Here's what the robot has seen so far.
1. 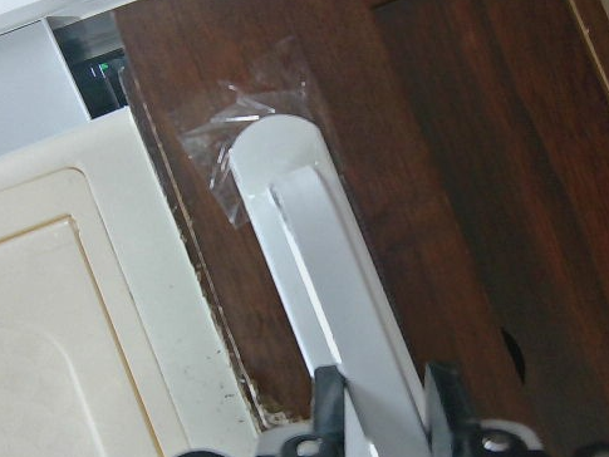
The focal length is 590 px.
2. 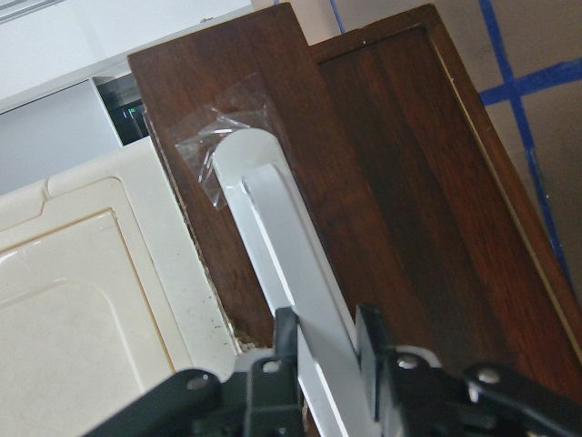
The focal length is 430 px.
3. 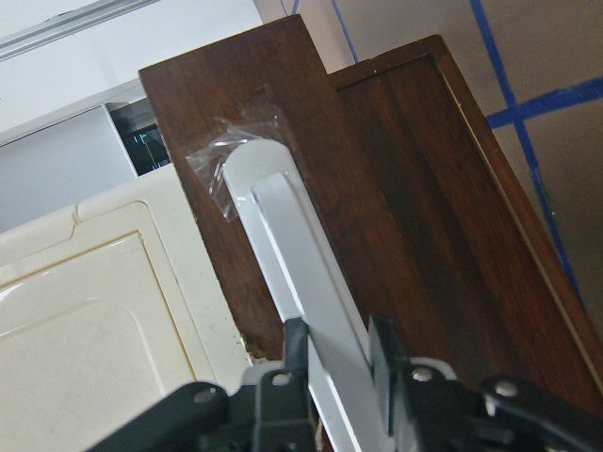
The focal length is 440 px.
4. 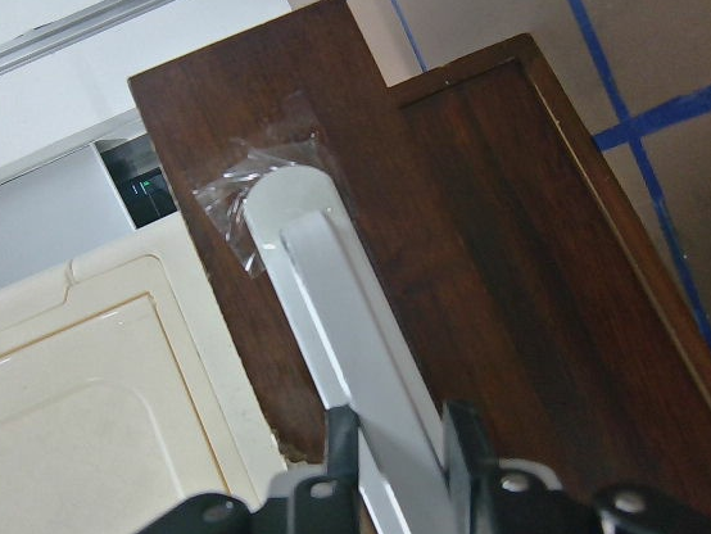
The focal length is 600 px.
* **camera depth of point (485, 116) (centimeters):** 32
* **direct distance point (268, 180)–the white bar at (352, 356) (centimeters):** 6
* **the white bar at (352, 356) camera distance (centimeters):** 15
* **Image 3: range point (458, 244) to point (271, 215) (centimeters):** 17
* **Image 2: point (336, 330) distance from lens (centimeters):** 14
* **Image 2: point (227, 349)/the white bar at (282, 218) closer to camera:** white bar at (282, 218)
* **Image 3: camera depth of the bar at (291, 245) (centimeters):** 15
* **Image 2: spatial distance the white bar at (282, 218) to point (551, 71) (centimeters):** 16
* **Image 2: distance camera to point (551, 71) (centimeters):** 21
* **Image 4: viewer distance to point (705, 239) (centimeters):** 27
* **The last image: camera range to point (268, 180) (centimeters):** 18
